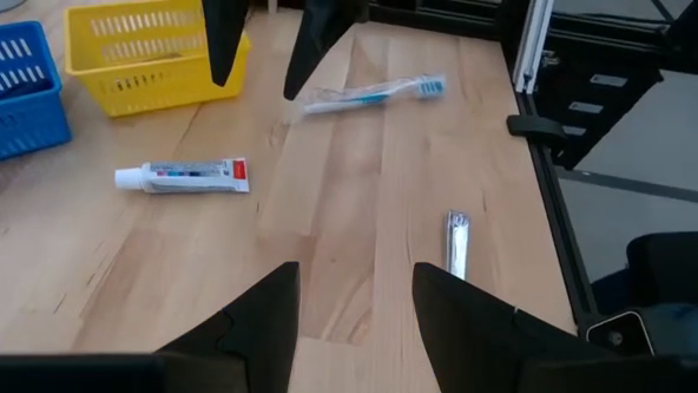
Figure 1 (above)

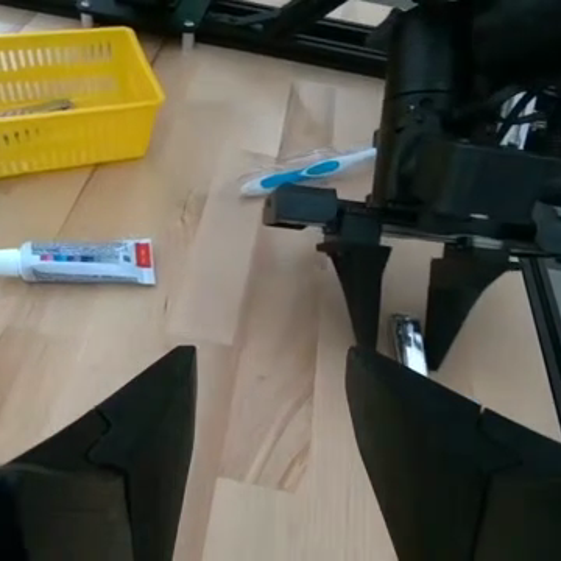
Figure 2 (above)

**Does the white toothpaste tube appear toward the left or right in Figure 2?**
left

